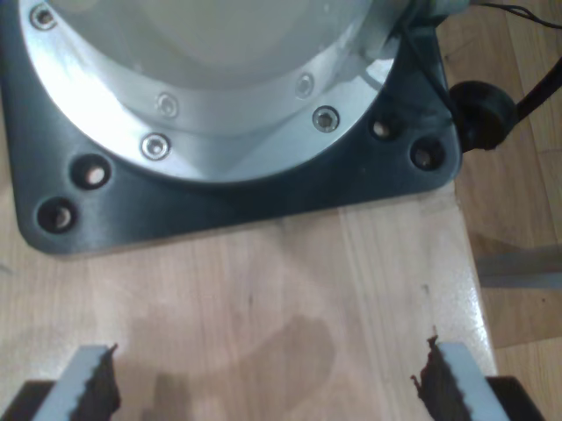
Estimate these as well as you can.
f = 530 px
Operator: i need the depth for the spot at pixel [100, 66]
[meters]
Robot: Around 0.107 meters
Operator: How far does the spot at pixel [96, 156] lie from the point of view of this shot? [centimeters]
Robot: Around 16.5 centimeters
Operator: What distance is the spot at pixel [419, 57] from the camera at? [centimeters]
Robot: Around 16.0 centimeters
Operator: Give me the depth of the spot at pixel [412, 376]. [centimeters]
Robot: Around 18.1 centimeters
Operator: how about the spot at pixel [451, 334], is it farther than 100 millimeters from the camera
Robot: Yes
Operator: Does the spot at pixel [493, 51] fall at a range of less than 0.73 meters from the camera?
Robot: No
